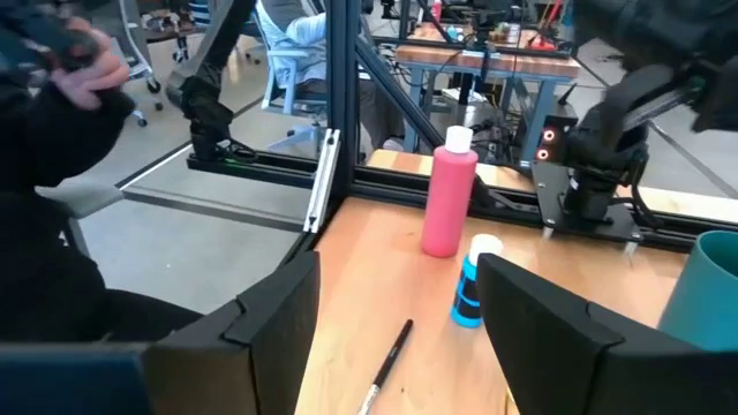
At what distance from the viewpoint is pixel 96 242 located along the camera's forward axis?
5.694ft

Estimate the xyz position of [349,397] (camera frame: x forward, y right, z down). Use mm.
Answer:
(319, -15, 164)

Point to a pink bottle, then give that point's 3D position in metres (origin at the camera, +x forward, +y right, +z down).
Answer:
[447,203], at (0.435, 0.093, -0.001)

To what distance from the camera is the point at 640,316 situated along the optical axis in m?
0.404

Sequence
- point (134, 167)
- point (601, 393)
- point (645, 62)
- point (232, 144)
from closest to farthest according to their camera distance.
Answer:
1. point (601, 393)
2. point (645, 62)
3. point (232, 144)
4. point (134, 167)

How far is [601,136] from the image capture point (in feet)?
0.828

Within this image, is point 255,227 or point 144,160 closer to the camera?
point 255,227

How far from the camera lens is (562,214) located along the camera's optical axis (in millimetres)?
524

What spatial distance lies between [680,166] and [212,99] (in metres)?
3.180

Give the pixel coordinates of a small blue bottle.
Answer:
[472,279]

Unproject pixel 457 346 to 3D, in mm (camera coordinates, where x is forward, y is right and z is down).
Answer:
(365, 88, 138)

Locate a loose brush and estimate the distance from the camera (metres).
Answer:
(385, 360), 0.349 metres

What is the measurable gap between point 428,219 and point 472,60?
1330mm

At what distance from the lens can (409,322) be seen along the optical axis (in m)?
0.382

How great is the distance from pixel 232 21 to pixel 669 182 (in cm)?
284.3

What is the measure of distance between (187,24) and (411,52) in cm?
332.2

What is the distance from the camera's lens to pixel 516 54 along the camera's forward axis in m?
1.627

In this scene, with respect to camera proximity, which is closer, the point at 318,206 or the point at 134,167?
the point at 318,206

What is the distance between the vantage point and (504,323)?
8.9 centimetres

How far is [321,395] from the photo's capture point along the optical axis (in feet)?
1.043
